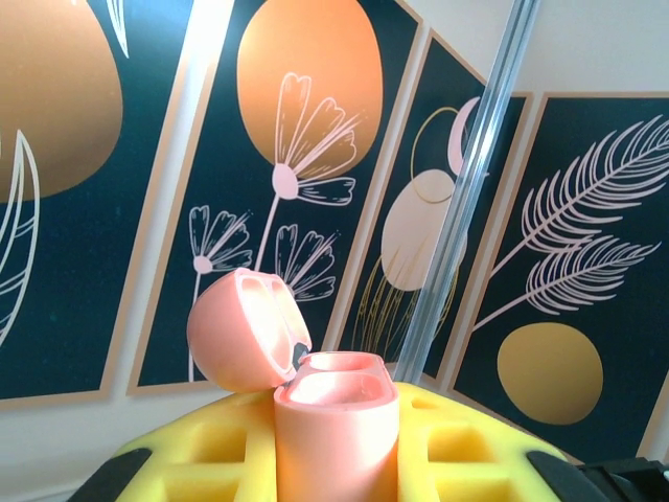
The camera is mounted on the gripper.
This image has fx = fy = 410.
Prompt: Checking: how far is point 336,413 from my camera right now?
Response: 0.068 m

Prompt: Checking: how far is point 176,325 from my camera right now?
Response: 0.526 m

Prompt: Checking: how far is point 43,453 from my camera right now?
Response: 0.456 m

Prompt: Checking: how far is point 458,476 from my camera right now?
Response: 0.060 m

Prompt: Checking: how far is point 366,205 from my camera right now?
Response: 0.704 m

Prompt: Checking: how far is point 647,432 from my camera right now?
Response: 0.627 m

